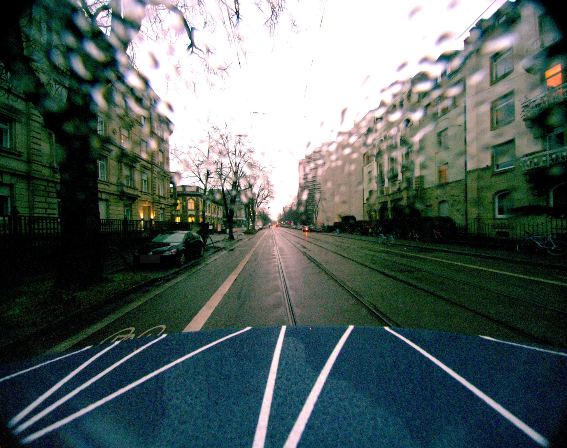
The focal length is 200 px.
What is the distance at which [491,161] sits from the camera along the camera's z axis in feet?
51.7

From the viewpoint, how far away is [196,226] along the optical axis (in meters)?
23.2

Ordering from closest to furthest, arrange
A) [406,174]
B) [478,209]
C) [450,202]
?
1. [478,209]
2. [450,202]
3. [406,174]

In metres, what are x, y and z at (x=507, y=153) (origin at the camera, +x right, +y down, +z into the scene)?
(16.61, -5.42, 14.82)

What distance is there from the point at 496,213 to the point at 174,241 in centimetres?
2311

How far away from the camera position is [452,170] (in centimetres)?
1904

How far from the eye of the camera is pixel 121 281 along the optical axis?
228 inches

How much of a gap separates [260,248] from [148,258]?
8.02 meters

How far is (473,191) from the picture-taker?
1693 cm

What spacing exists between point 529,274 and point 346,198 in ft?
152

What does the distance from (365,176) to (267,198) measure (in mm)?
28364

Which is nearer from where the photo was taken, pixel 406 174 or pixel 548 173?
pixel 548 173

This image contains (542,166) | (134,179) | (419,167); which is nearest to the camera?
(542,166)

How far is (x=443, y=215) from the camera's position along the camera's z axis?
2036cm

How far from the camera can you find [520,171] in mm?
13937

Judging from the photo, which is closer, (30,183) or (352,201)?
(30,183)

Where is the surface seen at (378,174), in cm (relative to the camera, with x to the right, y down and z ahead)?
(1483, -816, 3161)

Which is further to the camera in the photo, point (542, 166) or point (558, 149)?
point (558, 149)

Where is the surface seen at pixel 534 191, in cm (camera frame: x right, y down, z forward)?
(1587, -220, 1264)

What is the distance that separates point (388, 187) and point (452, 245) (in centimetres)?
1811

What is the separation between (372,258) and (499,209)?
47.6ft

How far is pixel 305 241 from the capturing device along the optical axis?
19081 millimetres

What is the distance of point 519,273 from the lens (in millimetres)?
6501
